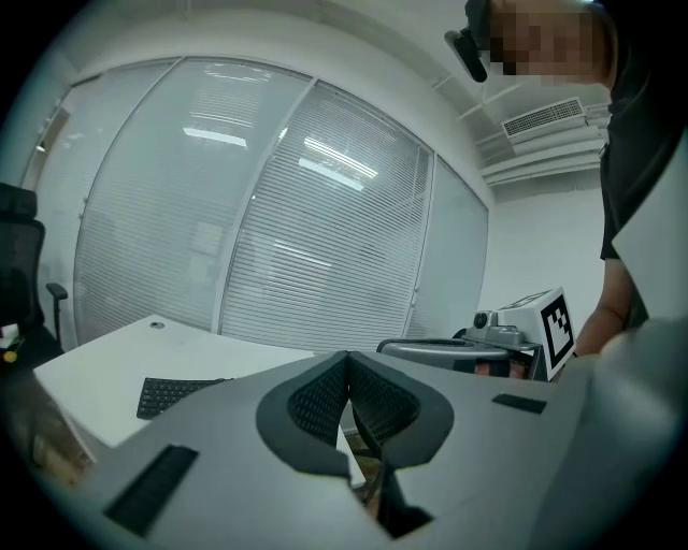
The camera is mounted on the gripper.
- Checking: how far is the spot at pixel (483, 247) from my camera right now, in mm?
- 1403mm.
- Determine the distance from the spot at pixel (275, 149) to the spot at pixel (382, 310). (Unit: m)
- 1.027m.
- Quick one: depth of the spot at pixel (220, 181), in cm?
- 55.9cm.
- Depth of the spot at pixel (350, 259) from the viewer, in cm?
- 82.5cm.
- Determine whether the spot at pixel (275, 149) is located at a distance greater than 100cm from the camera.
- No.
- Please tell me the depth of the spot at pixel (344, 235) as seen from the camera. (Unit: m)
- 0.805m.
